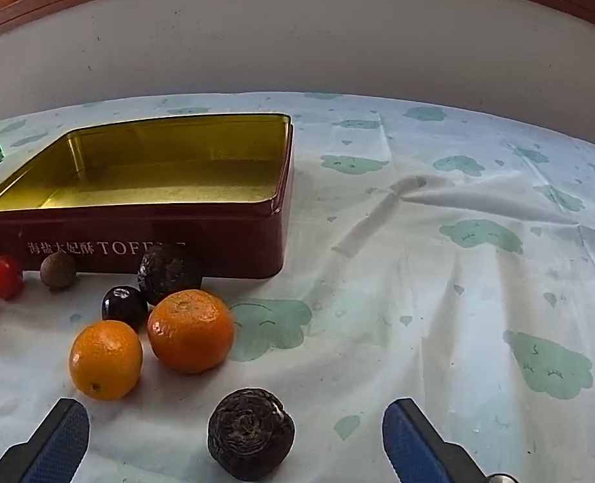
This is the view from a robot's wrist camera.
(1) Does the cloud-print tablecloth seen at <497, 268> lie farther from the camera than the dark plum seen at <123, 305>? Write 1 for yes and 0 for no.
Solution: 1
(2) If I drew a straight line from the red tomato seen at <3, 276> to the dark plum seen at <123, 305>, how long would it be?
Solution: Close to 10.5 cm.
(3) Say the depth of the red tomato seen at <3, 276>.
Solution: The camera is 21.3 cm from the red tomato seen at <3, 276>.
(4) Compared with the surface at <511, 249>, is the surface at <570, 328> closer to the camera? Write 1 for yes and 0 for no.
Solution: 1
